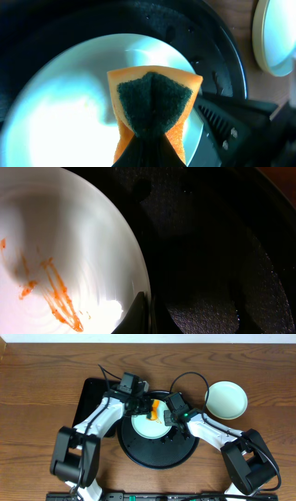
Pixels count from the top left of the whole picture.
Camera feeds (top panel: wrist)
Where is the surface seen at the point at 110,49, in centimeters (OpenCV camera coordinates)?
(-3.5, -3.1, 13.6)

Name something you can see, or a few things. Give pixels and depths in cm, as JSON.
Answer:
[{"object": "sponge", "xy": [152, 102], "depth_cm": 8.5}, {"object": "plate", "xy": [60, 121], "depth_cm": 12.7}]

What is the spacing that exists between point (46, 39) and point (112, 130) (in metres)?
0.098

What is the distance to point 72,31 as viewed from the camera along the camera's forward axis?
0.121m

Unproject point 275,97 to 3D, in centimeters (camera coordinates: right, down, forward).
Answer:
(29.9, 3.2, 35.2)

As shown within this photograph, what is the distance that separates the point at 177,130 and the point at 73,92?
9.2 cm

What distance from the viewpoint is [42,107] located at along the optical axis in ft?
0.387

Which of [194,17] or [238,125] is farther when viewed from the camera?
[194,17]

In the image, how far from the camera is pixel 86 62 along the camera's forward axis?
0.420 feet

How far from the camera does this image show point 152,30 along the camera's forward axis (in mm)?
156

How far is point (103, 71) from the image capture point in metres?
0.138

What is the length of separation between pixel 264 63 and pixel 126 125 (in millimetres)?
290

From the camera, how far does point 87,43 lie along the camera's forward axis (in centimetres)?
12.2

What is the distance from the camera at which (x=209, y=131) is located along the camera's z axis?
163 millimetres

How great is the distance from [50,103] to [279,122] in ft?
0.591

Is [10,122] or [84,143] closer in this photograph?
[10,122]

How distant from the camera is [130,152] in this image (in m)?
0.064

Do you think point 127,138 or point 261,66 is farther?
point 261,66
